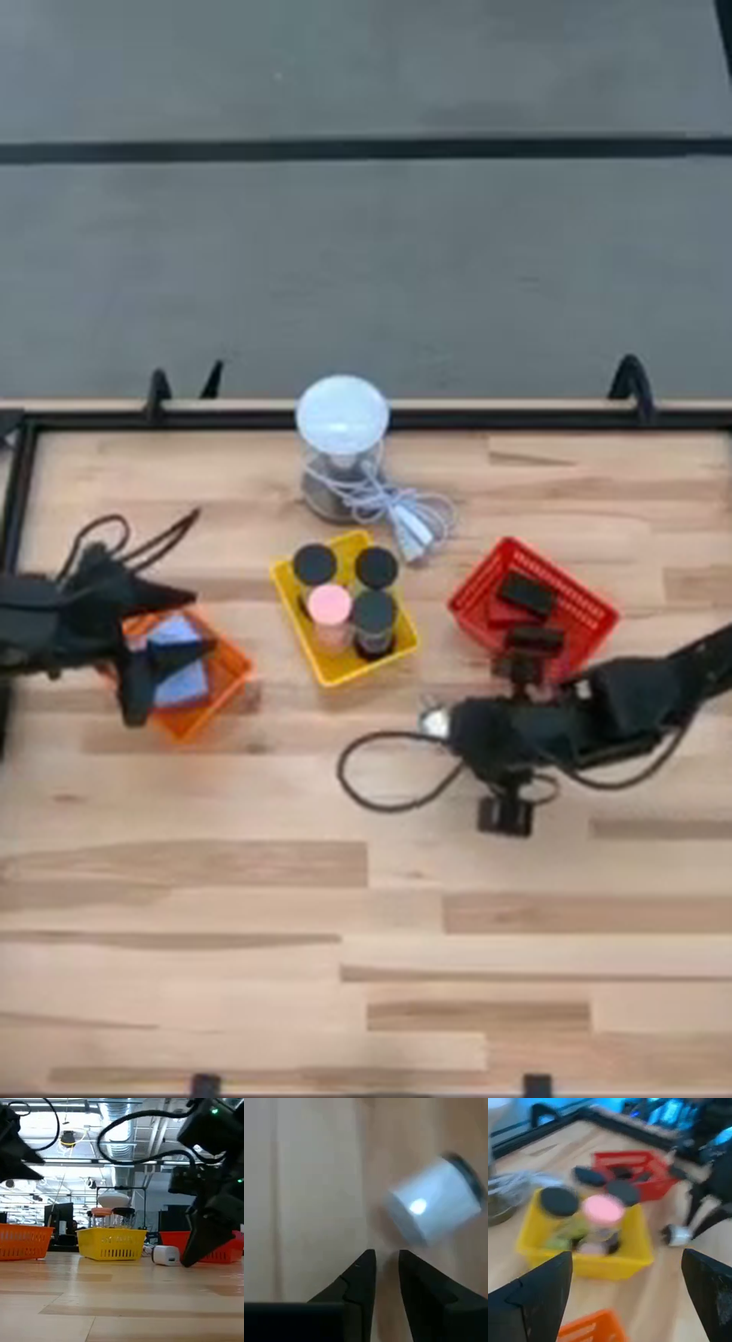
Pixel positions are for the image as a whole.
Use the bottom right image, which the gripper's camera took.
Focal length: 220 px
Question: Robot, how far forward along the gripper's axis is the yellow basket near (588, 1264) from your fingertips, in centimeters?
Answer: 13 cm

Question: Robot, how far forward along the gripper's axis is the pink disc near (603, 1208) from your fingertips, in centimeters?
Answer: 13 cm

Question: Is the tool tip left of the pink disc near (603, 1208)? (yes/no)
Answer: no

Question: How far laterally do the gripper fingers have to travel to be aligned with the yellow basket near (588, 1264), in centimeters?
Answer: left: 4 cm

